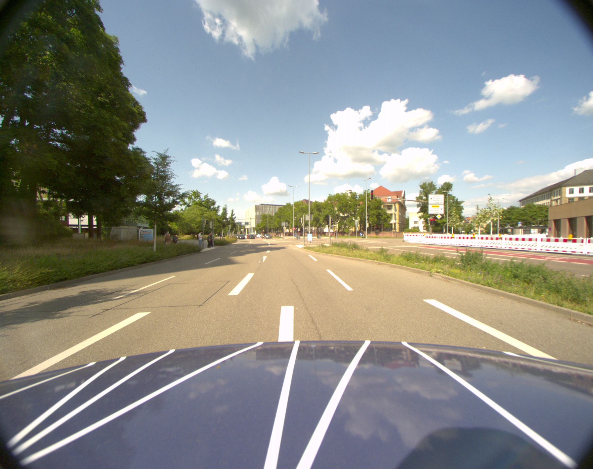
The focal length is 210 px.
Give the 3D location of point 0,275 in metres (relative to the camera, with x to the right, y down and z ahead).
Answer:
(-8.13, 1.06, 5.70)

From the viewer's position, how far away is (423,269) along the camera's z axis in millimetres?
7532

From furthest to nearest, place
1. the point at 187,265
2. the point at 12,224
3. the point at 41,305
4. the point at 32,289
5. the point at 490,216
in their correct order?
the point at 490,216 > the point at 12,224 > the point at 187,265 > the point at 32,289 > the point at 41,305

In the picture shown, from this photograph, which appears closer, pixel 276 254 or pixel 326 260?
pixel 326 260

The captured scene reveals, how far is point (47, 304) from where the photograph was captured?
5481 millimetres

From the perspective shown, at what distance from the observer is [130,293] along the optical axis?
6.27 metres

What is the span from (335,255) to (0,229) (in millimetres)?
27475

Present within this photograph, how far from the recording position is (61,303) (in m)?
5.55

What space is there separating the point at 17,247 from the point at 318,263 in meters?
22.6

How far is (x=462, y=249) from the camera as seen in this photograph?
58.8 feet

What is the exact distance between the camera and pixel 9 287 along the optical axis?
5.78 metres

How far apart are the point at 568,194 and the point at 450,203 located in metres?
44.4

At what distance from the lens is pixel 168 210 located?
42.7 feet

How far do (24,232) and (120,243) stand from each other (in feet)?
21.6

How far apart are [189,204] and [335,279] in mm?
66331

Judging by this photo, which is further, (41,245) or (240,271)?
(41,245)

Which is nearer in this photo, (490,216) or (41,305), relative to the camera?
(41,305)

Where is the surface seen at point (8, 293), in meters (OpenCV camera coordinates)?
(-7.97, 1.57, 5.75)

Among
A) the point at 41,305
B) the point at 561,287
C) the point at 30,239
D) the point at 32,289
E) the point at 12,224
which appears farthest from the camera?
the point at 12,224

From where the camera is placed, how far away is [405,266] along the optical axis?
841 centimetres

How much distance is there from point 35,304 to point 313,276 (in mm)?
7823

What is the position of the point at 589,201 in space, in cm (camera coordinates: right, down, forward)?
(2811, -339, 2005)

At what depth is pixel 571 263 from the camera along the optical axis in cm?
979
